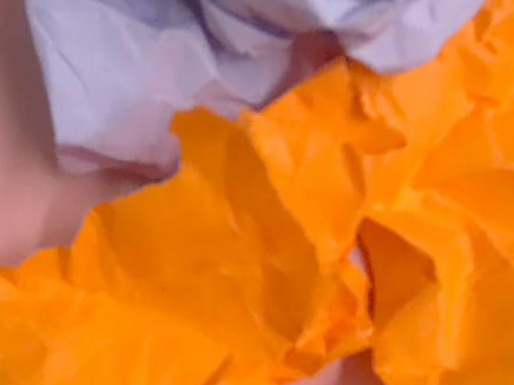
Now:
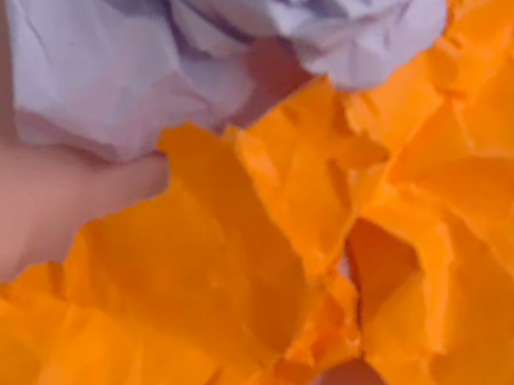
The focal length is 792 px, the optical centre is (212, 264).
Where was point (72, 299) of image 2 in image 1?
moved
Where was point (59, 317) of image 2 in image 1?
moved
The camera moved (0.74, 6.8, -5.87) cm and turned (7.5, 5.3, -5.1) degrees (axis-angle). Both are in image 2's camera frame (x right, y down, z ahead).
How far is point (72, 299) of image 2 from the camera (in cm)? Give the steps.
Same point in image 1: it moved, so can't triangulate
Estimated depth ≈ 12.0 cm
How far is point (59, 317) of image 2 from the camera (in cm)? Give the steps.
Same point in image 1: it moved, so can't triangulate
Estimated depth ≈ 11.7 cm
